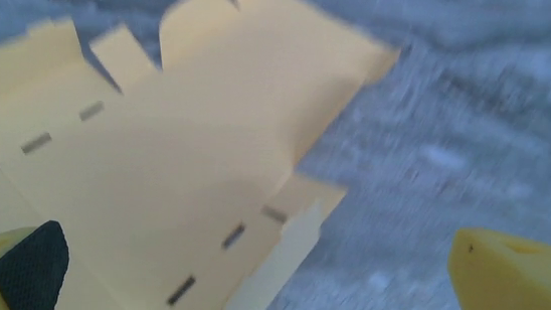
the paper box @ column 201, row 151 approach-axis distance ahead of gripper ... 18 centimeters.
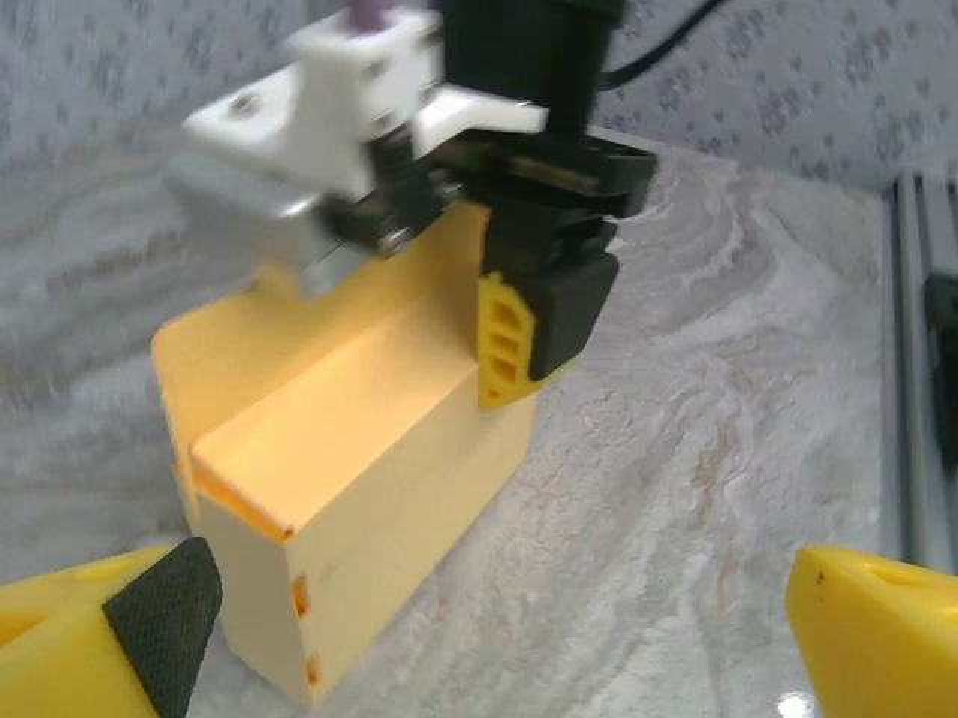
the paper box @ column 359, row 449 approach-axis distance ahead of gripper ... 7 centimeters.
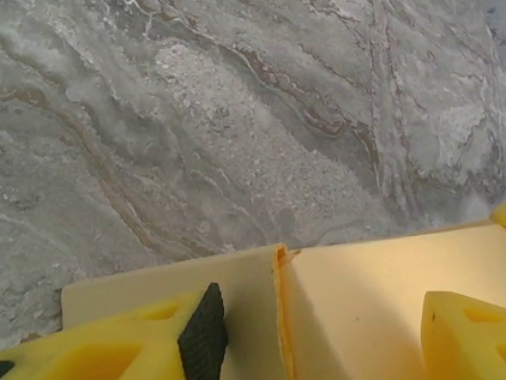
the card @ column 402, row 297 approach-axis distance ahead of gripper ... 1 centimeter.
